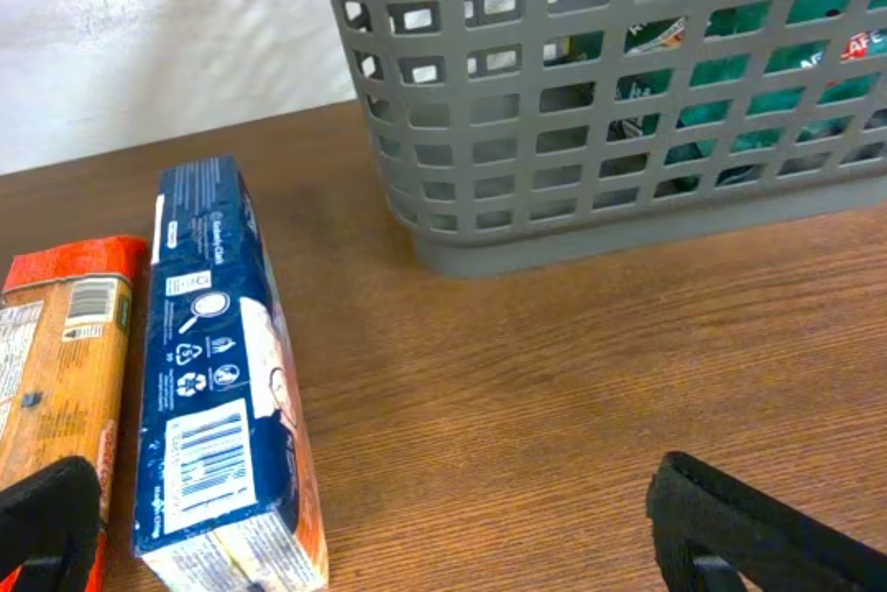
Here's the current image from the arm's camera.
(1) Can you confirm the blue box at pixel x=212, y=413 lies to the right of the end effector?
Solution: no
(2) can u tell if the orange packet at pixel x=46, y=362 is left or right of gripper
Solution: Looks like left.
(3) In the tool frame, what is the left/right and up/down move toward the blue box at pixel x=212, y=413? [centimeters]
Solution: To line the gripper up with the blue box at pixel x=212, y=413 in its own frame, it should move 6.8 cm to the left and 5.7 cm down.
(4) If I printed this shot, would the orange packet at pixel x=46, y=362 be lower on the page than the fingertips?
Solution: No.
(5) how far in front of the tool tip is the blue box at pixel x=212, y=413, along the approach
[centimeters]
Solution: 9.2 cm.
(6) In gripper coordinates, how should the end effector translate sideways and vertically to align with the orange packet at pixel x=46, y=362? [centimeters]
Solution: The gripper should go 19.9 cm to the left and 9.5 cm down.
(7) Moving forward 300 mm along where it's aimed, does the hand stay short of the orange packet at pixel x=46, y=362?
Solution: no
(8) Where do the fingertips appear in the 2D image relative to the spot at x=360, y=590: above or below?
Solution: The fingertips appear above the spot at x=360, y=590 in the 2D image.
